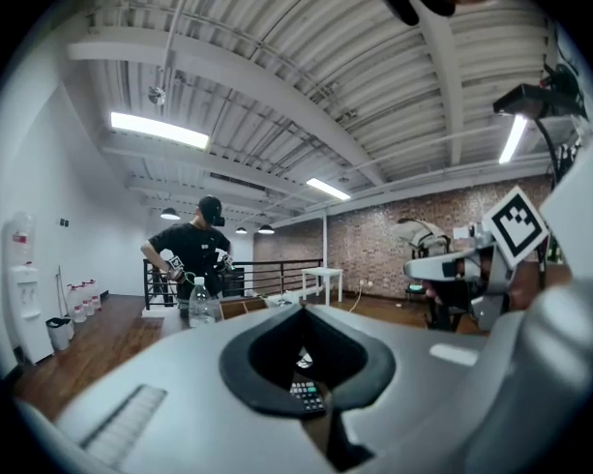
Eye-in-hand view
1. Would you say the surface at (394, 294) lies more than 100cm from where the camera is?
yes
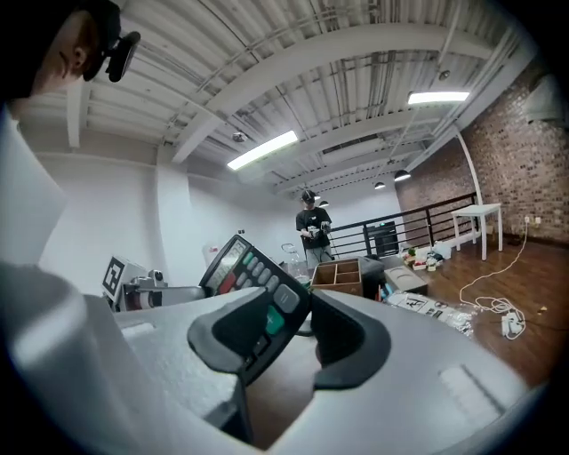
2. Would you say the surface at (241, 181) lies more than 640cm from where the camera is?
no
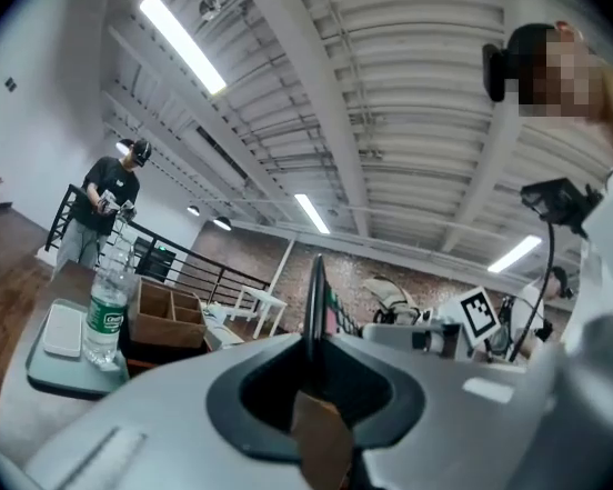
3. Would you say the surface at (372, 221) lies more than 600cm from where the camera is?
no
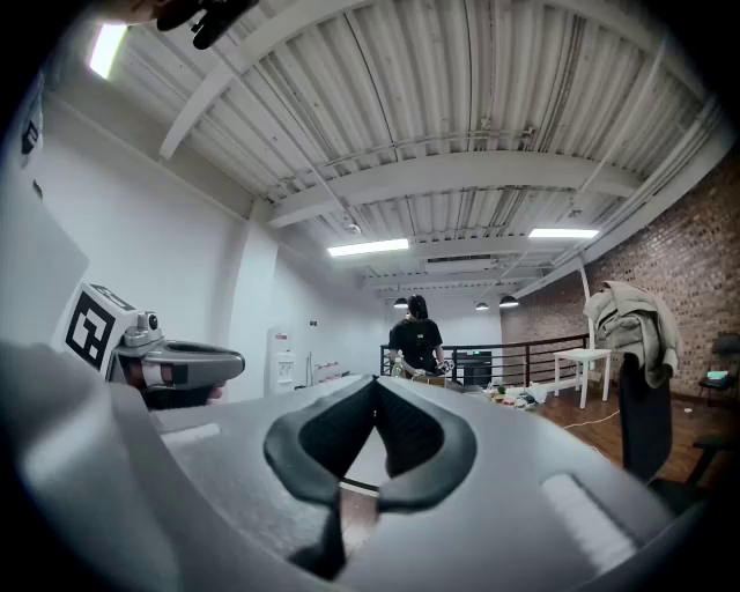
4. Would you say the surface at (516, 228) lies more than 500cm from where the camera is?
no
